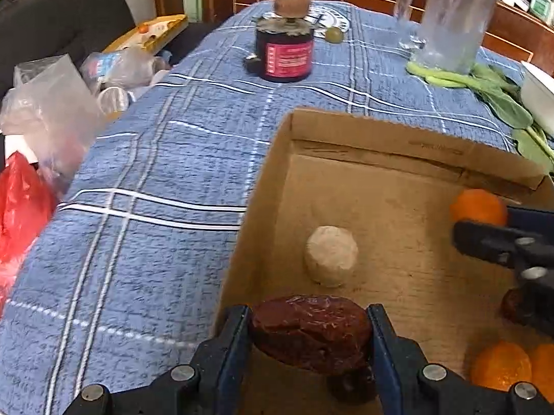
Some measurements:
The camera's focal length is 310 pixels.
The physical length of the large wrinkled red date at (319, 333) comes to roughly 40 mm.
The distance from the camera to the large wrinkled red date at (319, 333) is 99 mm.
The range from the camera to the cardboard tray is 209 mm.
